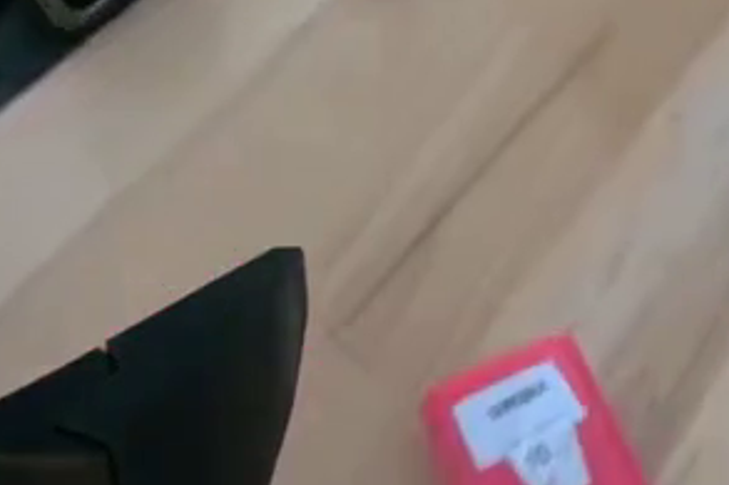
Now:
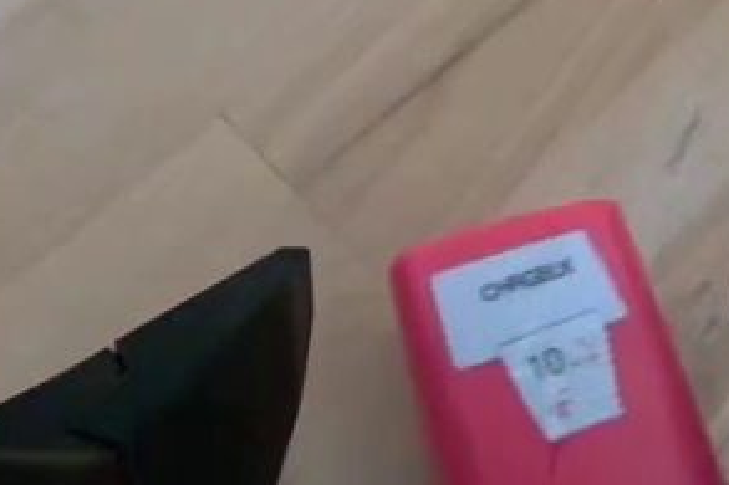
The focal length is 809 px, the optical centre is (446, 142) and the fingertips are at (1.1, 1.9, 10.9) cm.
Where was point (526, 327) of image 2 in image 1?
[520, 434]
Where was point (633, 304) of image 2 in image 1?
[589, 406]
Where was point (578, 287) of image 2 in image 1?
[552, 400]
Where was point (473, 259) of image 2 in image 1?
[480, 391]
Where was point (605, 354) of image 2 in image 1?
[575, 444]
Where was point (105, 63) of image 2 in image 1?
[165, 257]
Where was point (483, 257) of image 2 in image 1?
[487, 388]
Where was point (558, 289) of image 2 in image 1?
[539, 404]
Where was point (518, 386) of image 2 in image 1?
[521, 476]
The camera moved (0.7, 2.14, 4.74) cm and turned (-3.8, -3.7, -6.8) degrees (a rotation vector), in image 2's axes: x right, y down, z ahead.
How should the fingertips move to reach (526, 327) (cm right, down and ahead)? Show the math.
In image 1: (520, 434)
Lens distortion: small
Without the rotation = (520, 434) rotated by (3.8, 3.7, 6.8) degrees = (539, 386)
Parallax in y = 386 − 327 = 59 px
Pixels from centre = 386 − 142 = 244 px
Depth = (focal length × move down − pixels from centre × move ahead) ÷ parallax = (809 × 2.14 − 244 × 4.74) ÷ 59 = (1731.26 − 1156.56) ÷ 59 = 574.7 ÷ 59 = 9.7 cm
Right of the camera = (x − centre x) × depth ÷ focal length = (526 − 446) × 9.7 ÷ 809 = 1.0 cm
Down from the camera = (y − centre y) × depth ÷ focal length = (327 − 142) × 9.7 ÷ 809 = 2.2 cm
From the fingertips = (right, down, depth) − fingertips = (1.0, 2.2, 9.7) − (1.1, 1.9, 10.9) = (-0.1, 0.3, -1.2) cm
Between the fingers? yes
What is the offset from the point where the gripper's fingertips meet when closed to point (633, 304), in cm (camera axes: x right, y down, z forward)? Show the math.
In image 1: (589, 406)
Lens distortion: small
Without the rotation = (589, 406) rotated by (3.8, 3.7, 6.8) degrees = (611, 369)
Parallax in y = 369 − 304 = 65 px
Pixels from centre = 369 − 142 = 227 px
Depth = (focal length × move down − pixels from centre × move ahead) ÷ parallax = (809 × 2.14 − 227 × 4.74) ÷ 65 = (1731.26 − 1075.98) ÷ 65 = 655.28 ÷ 65 = 10.1 cm
Right of the camera = (x − centre x) × depth ÷ focal length = (633 − 446) × 10.1 ÷ 809 = 2.3 cm
Down from the camera = (y − centre y) × depth ÷ focal length = (304 − 142) × 10.1 ÷ 809 = 2.0 cm
From the fingertips = (right, down, depth) − fingertips = (2.3, 2.0, 10.1) − (1.1, 1.9, 10.9) = (1.2, 0.1, -0.8) cm
Between the fingers? yes
